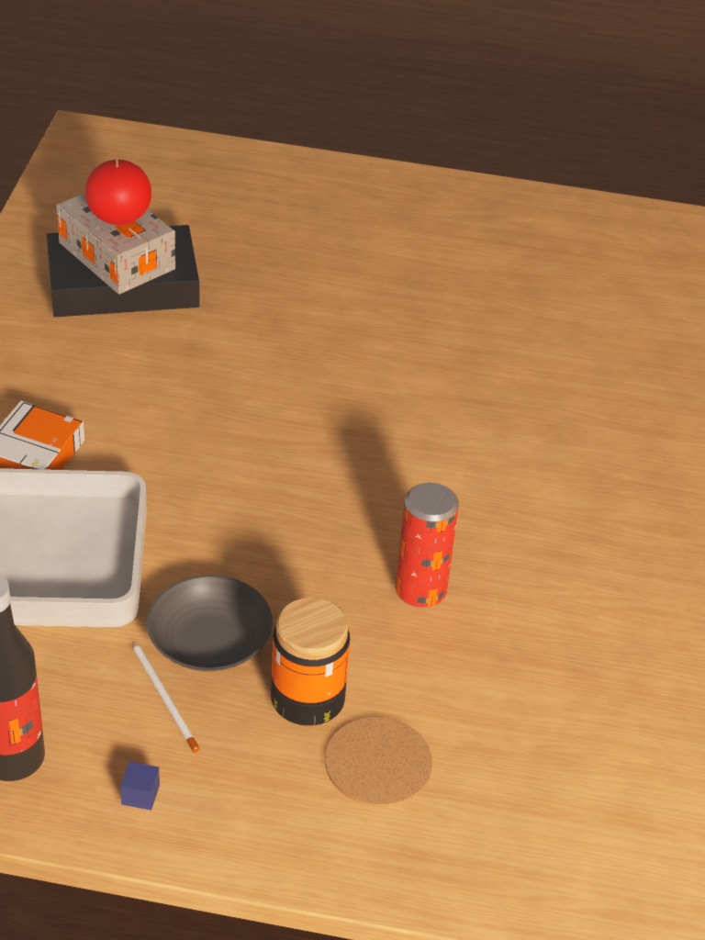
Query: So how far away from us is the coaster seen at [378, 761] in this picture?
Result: 1.65 m
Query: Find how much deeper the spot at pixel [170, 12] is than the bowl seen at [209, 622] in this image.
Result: 2.46 m
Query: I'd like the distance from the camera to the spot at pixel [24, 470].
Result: 1.85 m
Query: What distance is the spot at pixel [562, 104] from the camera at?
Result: 4.02 m
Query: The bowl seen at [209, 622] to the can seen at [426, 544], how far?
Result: 0.23 m
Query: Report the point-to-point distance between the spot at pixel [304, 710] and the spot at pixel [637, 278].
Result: 0.83 m
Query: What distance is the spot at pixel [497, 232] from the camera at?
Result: 2.26 m
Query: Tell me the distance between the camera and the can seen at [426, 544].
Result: 1.72 m
